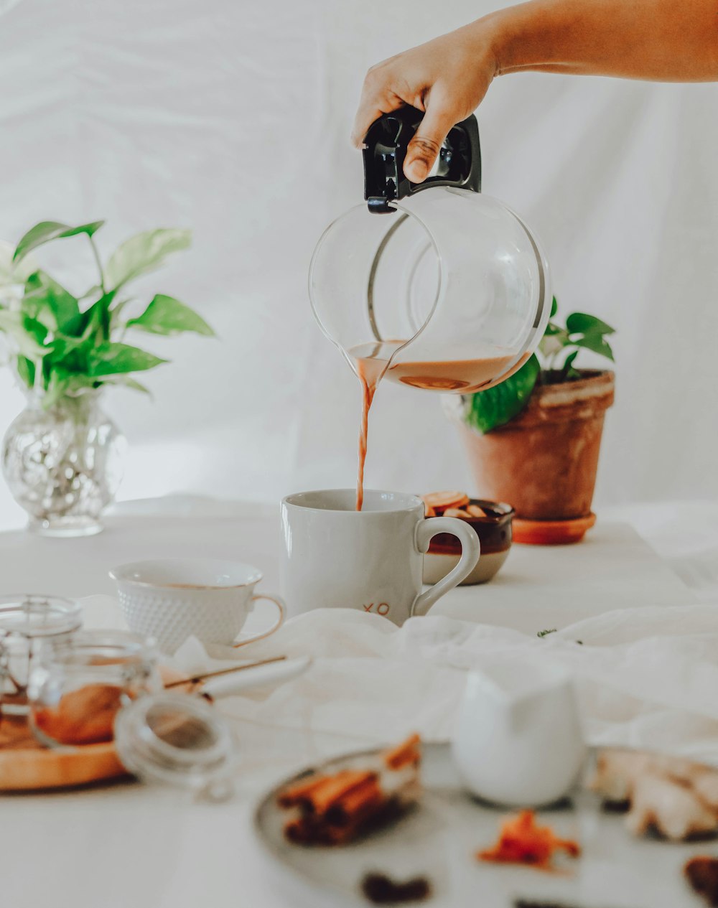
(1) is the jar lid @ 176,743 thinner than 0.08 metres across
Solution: Yes.
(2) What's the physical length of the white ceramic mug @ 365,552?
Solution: 0.120 metres.
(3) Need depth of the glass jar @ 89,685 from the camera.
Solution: 0.729 metres.
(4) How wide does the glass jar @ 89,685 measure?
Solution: 0.067 metres.
